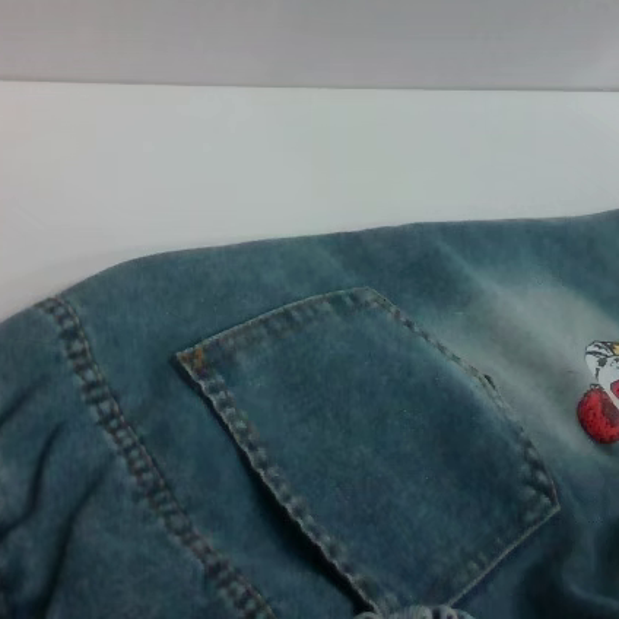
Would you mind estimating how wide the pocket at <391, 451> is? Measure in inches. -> My estimate is 4.7 in.
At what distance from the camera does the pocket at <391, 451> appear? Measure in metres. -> Roughly 0.331 m.
